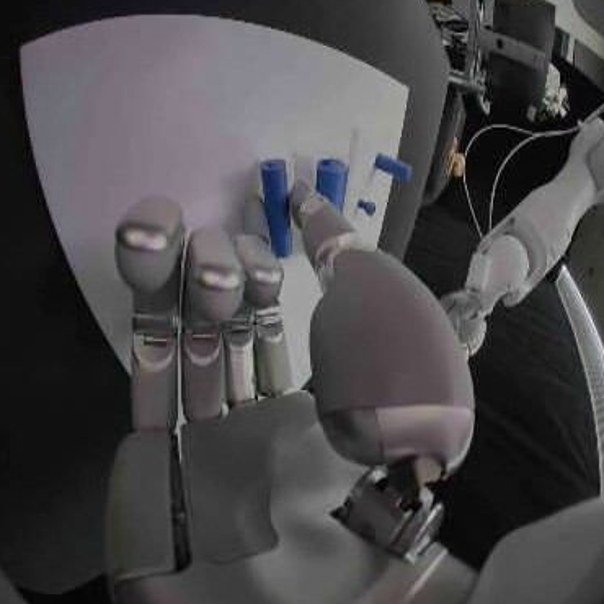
> What is the direct line distance between point column 152, row 44 and point column 142, row 87? Measure in cm. Just the number.
1.5
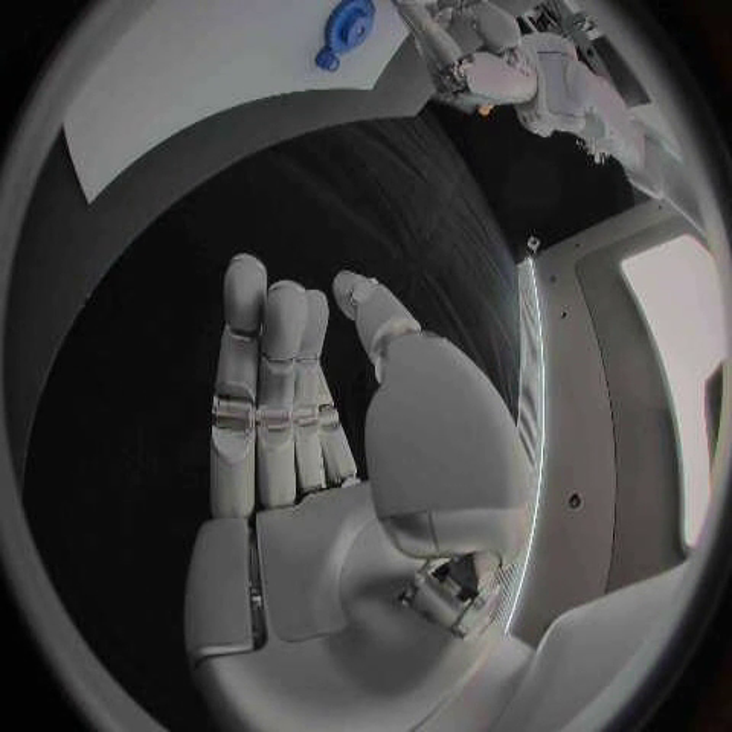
> What is the direct line distance between point column 471, row 327 and point column 429, row 307? Measure in cm. Just the number.
45.5
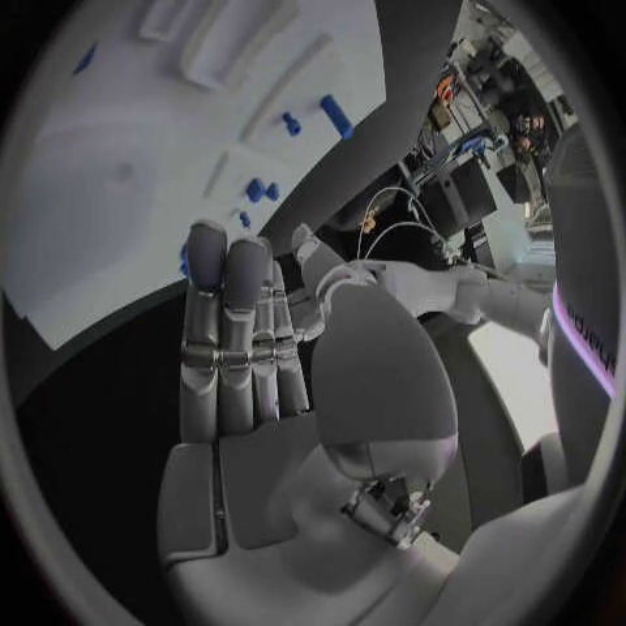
> What is the direct line distance between point column 256, row 183 and point column 180, row 167? Measure in cm. Just the number.
9.5
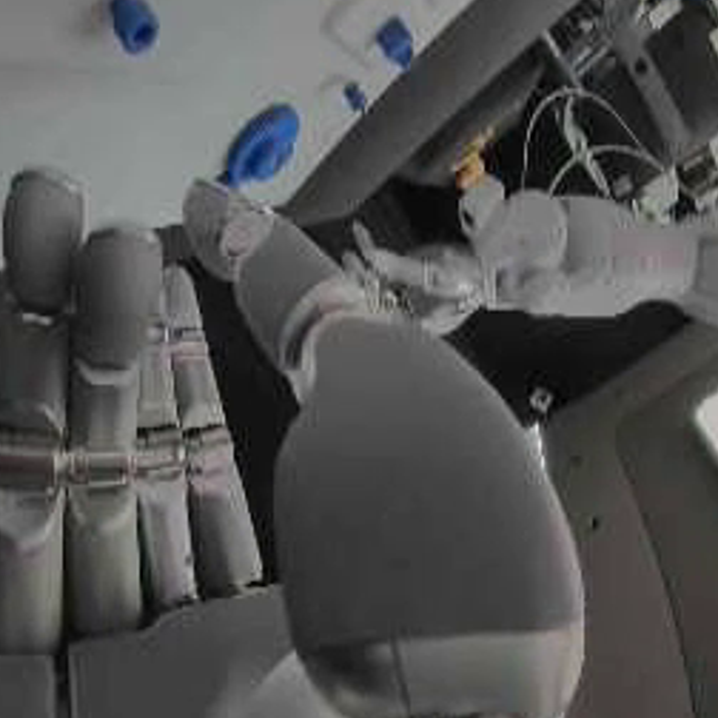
> What is the direct line distance between point column 55, row 92 and point column 266, row 155? Measure in cm. Just the number.
17.0
